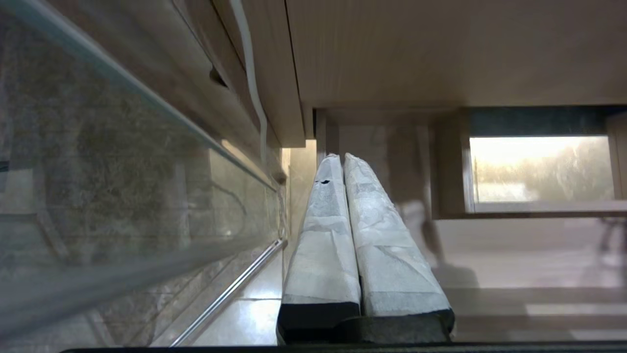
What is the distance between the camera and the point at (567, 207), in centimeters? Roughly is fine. 56 centimeters
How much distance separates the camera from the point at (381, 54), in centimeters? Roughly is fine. 33 centimeters
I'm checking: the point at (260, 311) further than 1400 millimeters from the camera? No
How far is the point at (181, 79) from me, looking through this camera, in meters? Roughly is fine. 0.26 meters
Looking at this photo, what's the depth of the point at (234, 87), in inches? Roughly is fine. 13 inches
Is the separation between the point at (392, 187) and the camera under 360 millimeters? No
